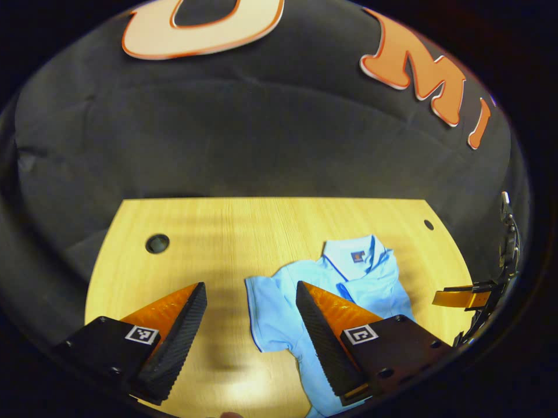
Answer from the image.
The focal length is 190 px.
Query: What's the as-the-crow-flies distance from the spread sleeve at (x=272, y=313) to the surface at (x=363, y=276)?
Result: About 20.5 centimetres, straight-line.
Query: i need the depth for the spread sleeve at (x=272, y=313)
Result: Roughly 26.7 centimetres from the viewpoint.
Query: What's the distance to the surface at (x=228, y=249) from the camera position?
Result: The depth is 35.7 centimetres.
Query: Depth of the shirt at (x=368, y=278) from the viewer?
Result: Close to 33.4 centimetres.
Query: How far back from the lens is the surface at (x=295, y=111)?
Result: Somewhere near 27.2 centimetres.
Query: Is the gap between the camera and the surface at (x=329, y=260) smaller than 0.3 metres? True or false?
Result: False.
